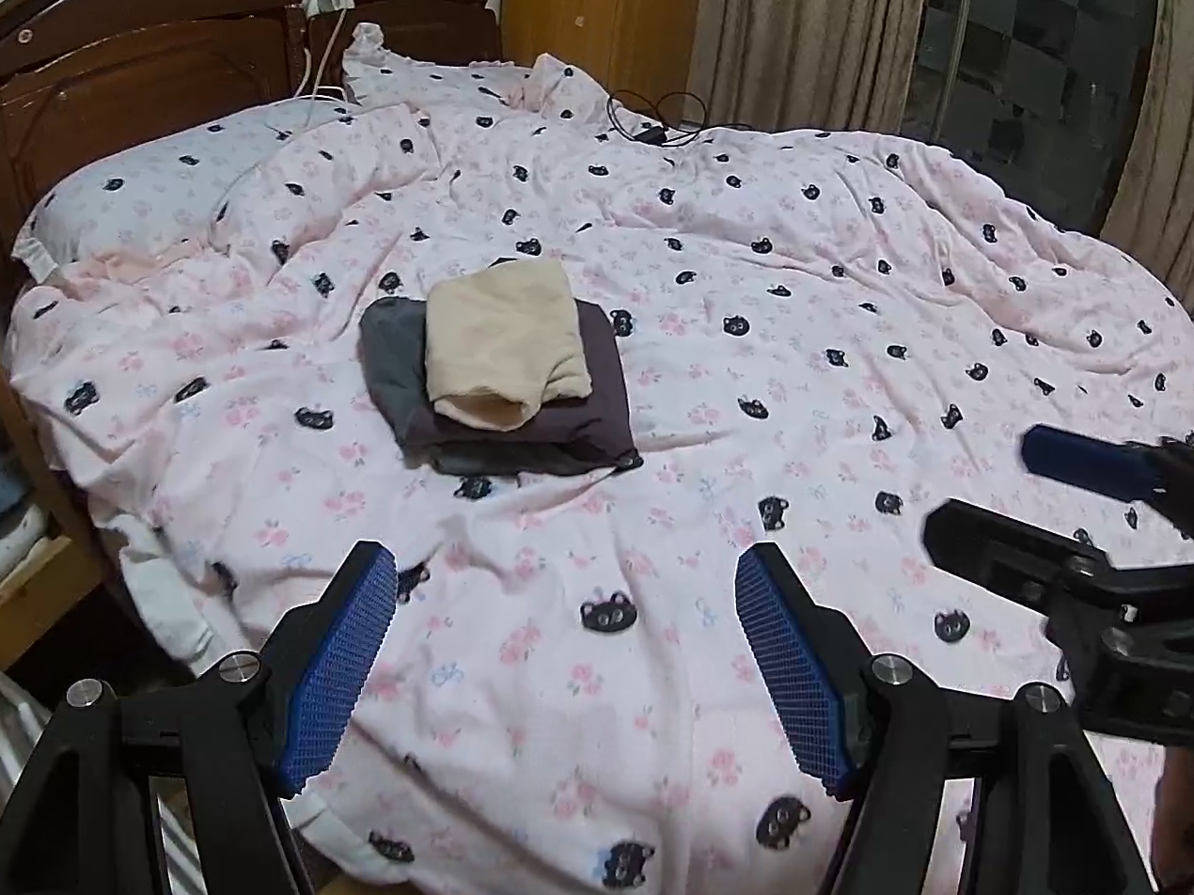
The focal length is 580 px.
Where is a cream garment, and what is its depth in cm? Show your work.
Pixel: (502, 329)
Endpoints: (427, 362), (578, 331)
Apparent span = sqrt((578 - 427)**2 + (362 - 331)**2) = 154 px
Physical span ~ 11.1 cm
Distance = focal length * physical span / apparent span = 580 * 11.1 / 154 = 41.8 cm
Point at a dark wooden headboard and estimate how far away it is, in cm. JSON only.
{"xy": [173, 27], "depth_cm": 72.6}
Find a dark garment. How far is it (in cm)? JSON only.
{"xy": [575, 434], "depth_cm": 40.1}
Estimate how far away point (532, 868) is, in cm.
24.2
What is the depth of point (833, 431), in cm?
48.7
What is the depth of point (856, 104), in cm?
165.6
